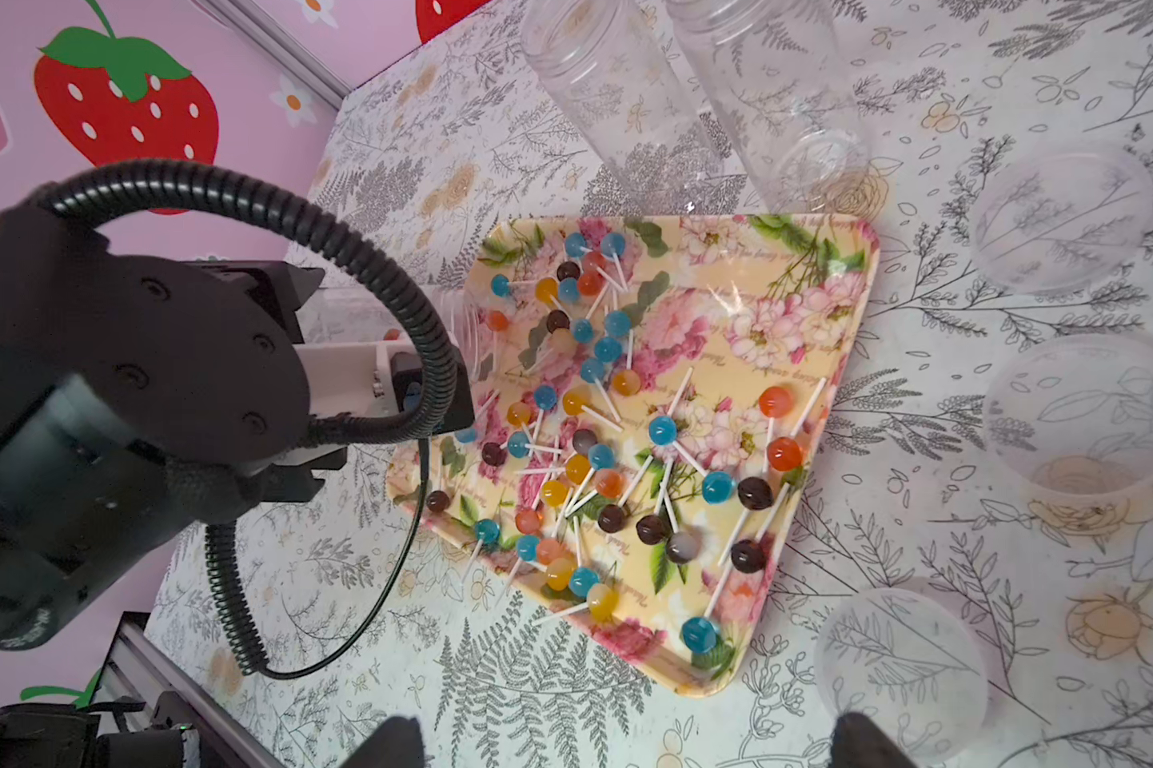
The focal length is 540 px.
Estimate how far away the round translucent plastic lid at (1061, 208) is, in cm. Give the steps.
True size ~ 5.6 cm
Edge pixels: (1058, 151), (1067, 289)
Size in pixels = sqrt((1067 - 1058)**2 + (289 - 151)**2) = 138 px
Distance = focal length * true size / size in pixels = 540 * 5.6 / 138 = 21.9 cm
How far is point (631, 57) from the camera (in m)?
0.250
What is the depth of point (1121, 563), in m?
0.174
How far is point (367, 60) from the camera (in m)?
0.755
